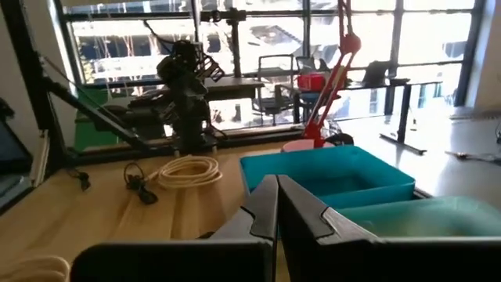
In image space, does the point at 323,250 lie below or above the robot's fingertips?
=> below
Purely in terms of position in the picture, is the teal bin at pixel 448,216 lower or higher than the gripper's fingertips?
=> lower
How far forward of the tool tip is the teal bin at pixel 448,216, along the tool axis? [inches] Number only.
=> 7.1
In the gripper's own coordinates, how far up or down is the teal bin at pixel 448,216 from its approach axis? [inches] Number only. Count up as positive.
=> -6.1
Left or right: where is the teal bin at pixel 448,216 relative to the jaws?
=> right
